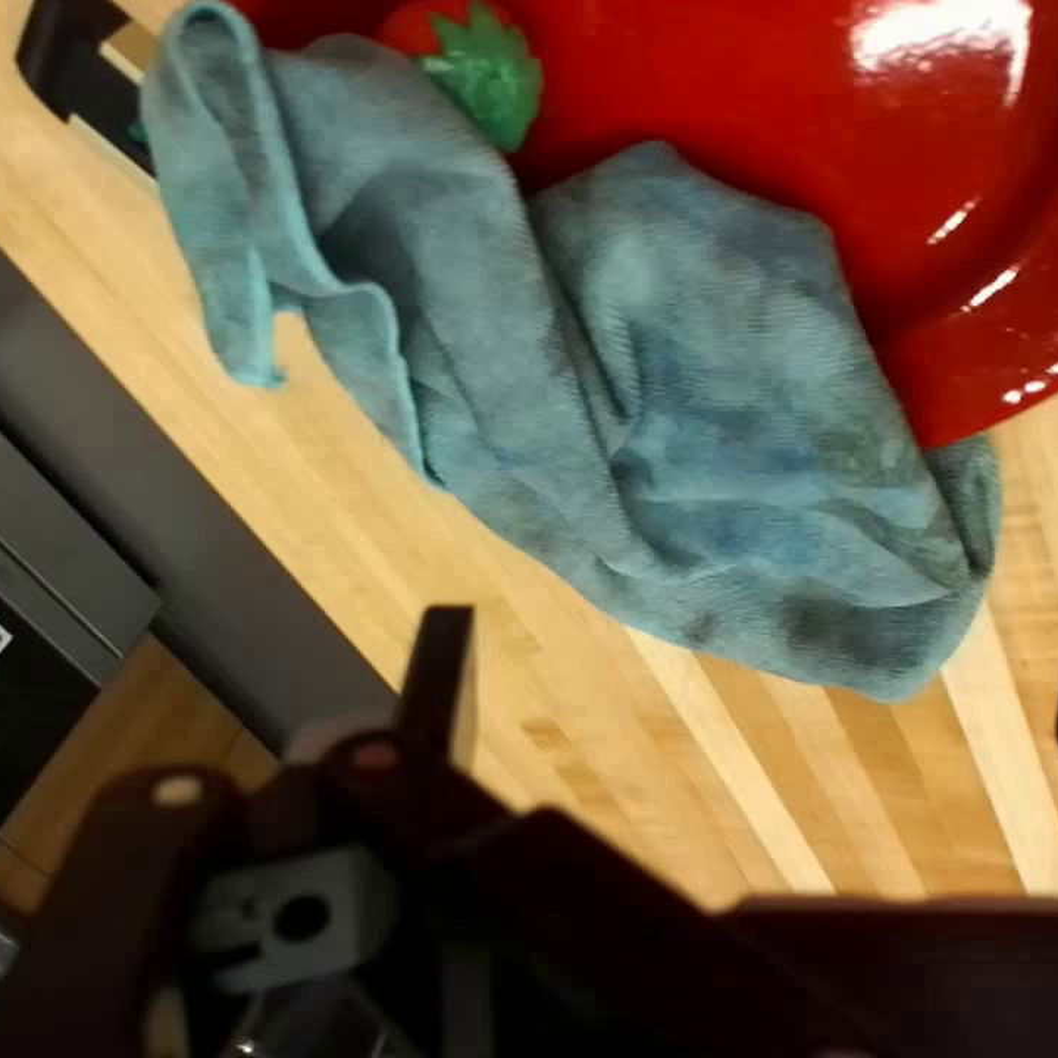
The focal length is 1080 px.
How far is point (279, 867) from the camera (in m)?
0.109
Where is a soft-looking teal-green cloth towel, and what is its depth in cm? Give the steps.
Position in the image: (594, 347)
Endpoints: (152, 142), (993, 554)
Apparent size = √((993 - 152)² + (554 - 142)²) = 936 px
True size ≈ 27.9 cm
Depth = focal length × true size / apparent size = 1080 × 27.9 / 936 = 32.2 cm
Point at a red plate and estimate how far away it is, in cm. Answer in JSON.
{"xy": [1019, 141], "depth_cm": 26.6}
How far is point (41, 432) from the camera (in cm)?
230.6
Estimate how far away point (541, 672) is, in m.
0.551
